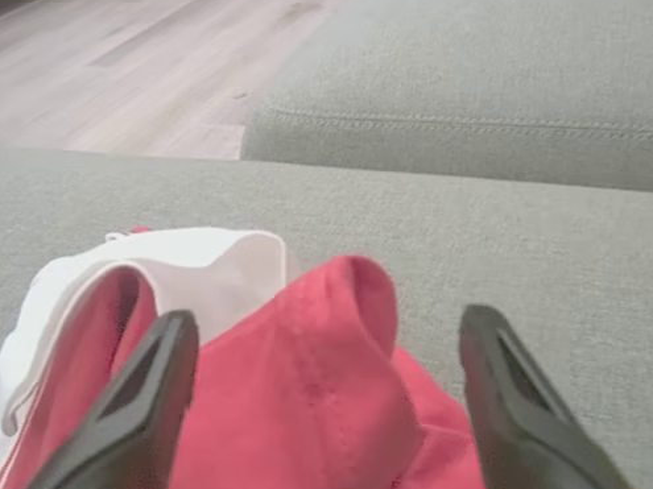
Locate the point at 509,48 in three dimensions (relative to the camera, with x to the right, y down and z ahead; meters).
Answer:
(0.157, -0.169, 0.570)

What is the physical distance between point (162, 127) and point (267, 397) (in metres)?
1.380

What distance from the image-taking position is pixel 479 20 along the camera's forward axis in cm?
61.7

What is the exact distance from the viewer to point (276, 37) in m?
1.829

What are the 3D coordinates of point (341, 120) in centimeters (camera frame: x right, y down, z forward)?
(1.2, -10.6, 56.6)

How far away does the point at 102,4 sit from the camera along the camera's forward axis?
237.6 cm

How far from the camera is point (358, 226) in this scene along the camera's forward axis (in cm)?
34.0

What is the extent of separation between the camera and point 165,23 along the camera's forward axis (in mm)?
2100

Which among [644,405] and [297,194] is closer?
[644,405]

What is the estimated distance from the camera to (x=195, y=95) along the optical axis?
1545 millimetres

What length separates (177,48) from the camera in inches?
72.93

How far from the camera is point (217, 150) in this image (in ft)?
4.210

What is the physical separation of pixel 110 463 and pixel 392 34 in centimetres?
60.3

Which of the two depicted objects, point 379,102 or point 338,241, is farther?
point 379,102

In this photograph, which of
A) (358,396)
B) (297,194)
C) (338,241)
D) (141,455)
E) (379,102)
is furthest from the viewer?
(379,102)

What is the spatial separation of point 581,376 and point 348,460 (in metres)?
0.157

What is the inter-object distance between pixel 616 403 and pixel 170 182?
298mm

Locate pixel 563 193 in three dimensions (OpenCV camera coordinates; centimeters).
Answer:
(13.1, -2.8, 36.3)

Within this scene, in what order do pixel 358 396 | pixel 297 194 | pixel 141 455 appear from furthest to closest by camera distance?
pixel 297 194 → pixel 358 396 → pixel 141 455

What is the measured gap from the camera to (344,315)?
0.104 metres

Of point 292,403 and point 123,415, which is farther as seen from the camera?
point 292,403

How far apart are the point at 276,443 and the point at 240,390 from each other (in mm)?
13

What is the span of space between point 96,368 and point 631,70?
0.493 meters
